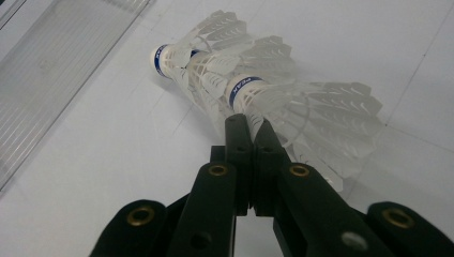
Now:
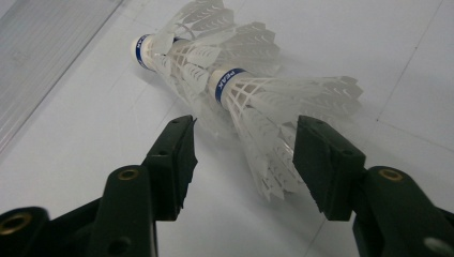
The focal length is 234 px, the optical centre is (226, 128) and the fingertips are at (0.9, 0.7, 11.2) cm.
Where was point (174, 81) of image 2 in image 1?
[191, 89]
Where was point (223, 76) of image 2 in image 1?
[238, 82]
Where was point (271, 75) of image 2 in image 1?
[284, 82]
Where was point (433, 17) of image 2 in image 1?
[441, 25]
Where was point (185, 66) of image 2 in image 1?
[205, 75]
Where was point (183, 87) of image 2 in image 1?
[201, 94]
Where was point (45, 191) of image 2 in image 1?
[71, 190]
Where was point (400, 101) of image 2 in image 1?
[409, 106]
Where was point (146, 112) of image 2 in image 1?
[163, 118]
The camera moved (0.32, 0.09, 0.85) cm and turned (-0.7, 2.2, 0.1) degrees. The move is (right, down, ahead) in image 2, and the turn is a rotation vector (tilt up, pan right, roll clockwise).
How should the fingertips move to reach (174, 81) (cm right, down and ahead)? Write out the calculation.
Match in image 1: (191, 89)
Lens distortion: small
With the camera's turn undone = (191, 89) rotated by (0.7, -2.2, -0.1) degrees = (182, 86)
Parallax in x = 182 - 174 = 8 px, too small to triangulate
Estimated depth ≈ 13.4 cm
Right of the camera = (x - centre x) × depth / focal length = (174 - 226) × 13.4 / 234 = -3.0 cm
Down from the camera = (y - centre y) × depth / focal length = (81 - 128) × 13.4 / 234 = -2.7 cm
From the fingertips = (right, down, depth) - fingertips = (-3.0, -2.7, 13.4) - (0.9, 0.7, 11.2) = (-3.9, -3.4, 2.2) cm
Between the fingers? no
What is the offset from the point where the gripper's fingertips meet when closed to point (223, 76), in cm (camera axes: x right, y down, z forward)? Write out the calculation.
Match in image 1: (238, 82)
Lens distortion: small
With the camera's turn undone = (238, 82) rotated by (0.7, -2.2, -0.1) degrees = (229, 79)
Parallax in x = 229 - 223 = 6 px, too small to triangulate
Estimated depth ≈ 12.7 cm
Right of the camera = (x - centre x) × depth / focal length = (223 - 226) × 12.7 / 234 = -0.2 cm
Down from the camera = (y - centre y) × depth / focal length = (76 - 128) × 12.7 / 234 = -2.8 cm
From the fingertips = (right, down, depth) - fingertips = (-0.2, -2.8, 12.7) - (0.9, 0.7, 11.2) = (-1.1, -3.5, 1.5) cm
Between the fingers? no
